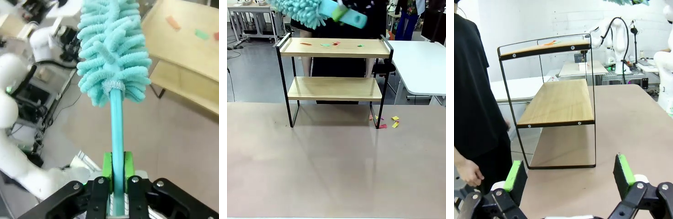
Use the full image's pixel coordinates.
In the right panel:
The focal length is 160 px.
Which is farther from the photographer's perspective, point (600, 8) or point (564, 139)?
point (600, 8)

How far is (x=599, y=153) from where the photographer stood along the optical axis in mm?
513

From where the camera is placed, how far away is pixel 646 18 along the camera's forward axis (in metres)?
2.884

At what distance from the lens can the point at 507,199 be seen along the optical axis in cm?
8.5

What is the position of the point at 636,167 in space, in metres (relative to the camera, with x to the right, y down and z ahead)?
(0.215, 0.167, 0.428)

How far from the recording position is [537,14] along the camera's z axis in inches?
119.59

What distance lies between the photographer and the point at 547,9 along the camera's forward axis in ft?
9.815

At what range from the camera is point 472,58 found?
1.853ft

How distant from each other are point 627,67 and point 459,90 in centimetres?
194.8

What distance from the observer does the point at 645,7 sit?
9.113 feet

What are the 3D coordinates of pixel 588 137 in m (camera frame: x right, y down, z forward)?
(0.095, 0.104, 0.603)

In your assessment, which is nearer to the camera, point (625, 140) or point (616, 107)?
point (625, 140)

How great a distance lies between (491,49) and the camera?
197.3cm

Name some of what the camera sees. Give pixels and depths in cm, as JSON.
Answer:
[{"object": "shelf", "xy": [559, 98], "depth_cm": 55.6}]

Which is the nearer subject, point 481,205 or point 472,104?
point 481,205

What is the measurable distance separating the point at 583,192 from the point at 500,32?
8.275ft

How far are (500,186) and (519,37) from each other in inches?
131.74

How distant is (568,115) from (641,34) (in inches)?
138.87
